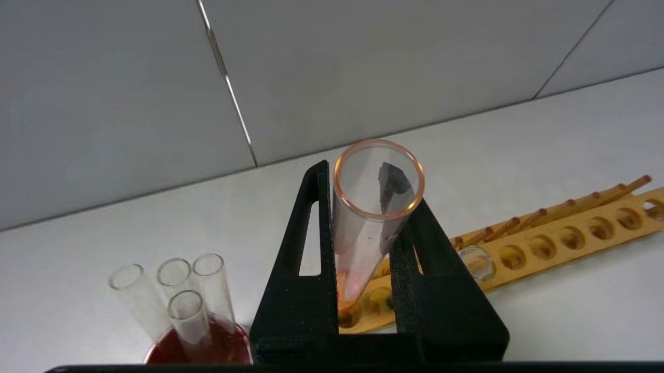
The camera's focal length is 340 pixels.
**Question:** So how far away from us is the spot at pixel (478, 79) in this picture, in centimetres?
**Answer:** That's 39.2 cm.

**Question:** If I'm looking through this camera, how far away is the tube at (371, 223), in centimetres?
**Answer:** Maybe 8.9 cm.

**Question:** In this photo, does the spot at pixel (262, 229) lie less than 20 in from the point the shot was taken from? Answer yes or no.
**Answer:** yes

